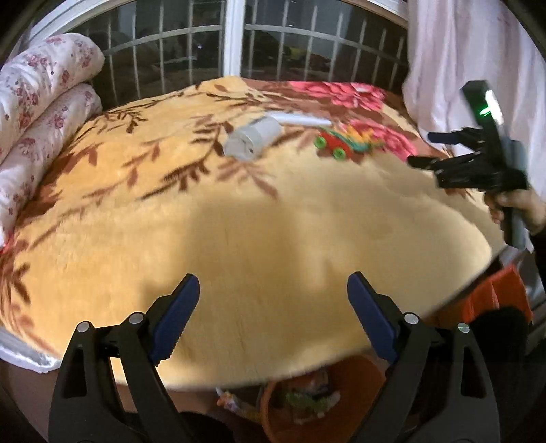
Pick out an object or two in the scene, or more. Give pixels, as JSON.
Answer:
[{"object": "orange round bin", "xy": [369, 371]}]

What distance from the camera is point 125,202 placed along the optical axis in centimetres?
19.5

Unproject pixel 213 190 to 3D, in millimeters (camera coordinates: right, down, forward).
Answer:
(-68, -35, 225)

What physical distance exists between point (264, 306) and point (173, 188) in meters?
0.173

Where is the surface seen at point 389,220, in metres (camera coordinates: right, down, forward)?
(0.119, -0.001, 0.194)

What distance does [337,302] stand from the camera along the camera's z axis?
139 millimetres

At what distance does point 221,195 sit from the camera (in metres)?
0.215

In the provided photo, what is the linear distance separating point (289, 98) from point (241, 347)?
563 mm

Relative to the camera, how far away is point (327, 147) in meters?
0.338

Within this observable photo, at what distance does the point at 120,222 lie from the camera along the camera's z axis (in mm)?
168

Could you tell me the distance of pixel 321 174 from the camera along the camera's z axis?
284 millimetres

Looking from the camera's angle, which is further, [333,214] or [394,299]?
[333,214]

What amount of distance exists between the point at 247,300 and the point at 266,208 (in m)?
0.094

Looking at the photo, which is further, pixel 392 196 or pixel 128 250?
pixel 392 196

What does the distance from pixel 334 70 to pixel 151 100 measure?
69.6cm

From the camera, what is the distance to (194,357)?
0.113 m

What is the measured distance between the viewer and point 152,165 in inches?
9.99

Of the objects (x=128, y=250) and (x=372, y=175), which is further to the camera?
(x=372, y=175)
